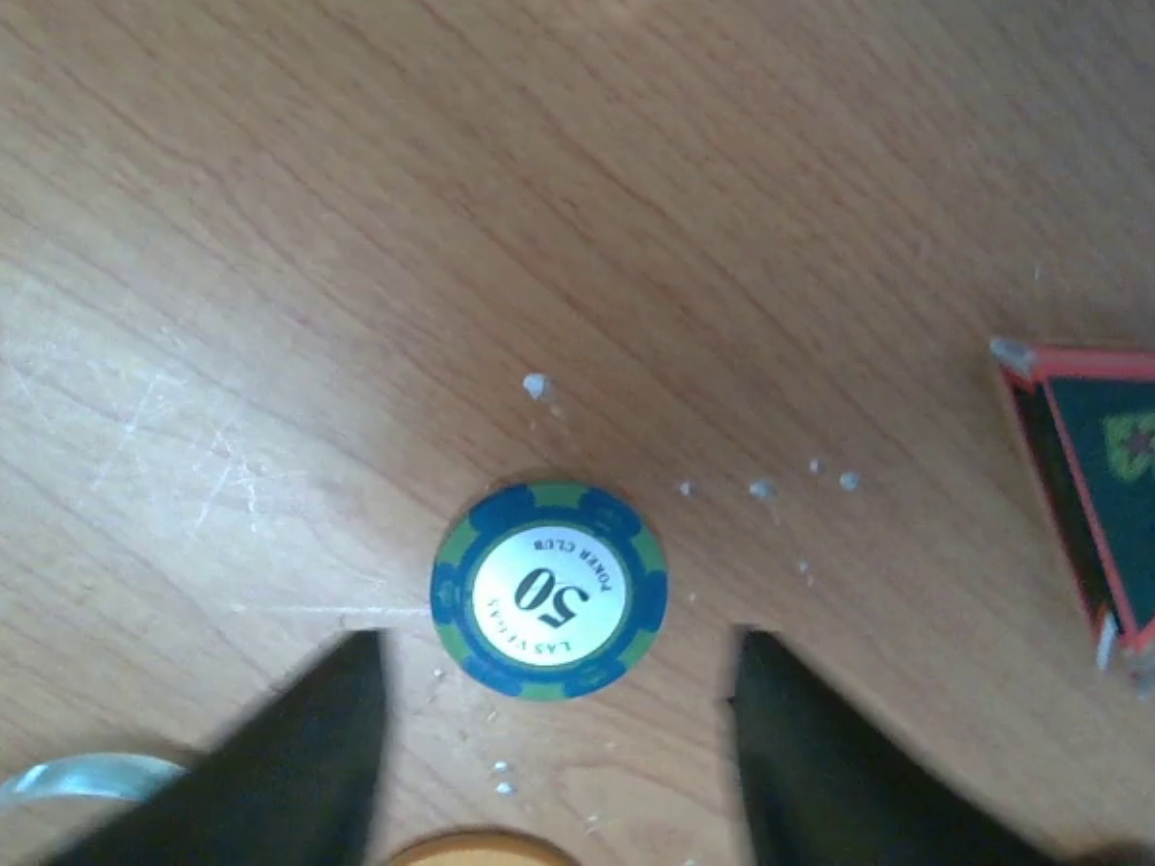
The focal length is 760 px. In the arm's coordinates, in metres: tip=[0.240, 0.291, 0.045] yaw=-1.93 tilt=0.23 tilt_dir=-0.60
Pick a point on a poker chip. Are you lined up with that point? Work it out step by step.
Poker chip: at (552, 585)
Going straight down, the gripper lands at: (550, 565)
Error right in the image ≈ 0.000 m
Error up in the image ≈ -0.004 m
Image right, in the arm's axes = (cos(yaw), sin(yaw)) = (cos(-1.93), sin(-1.93)) = (-0.352, -0.936)
Image up, in the arm's axes = (-sin(yaw), cos(yaw)) = (0.936, -0.352)
Move = error right × image right + error up × image up = 0.000 × (-0.352, -0.936) + (-0.004) × (0.936, -0.352) = (-0.004, 0.001) m
New position = tip + move = (0.240, 0.291) + (-0.004, 0.001) = (0.236, 0.292) m
Length of the move = √((-0.004)² + 0.001²) = 0.004 m
Lined up (within 0.02 m)? 0.004 < 0.02, so yes
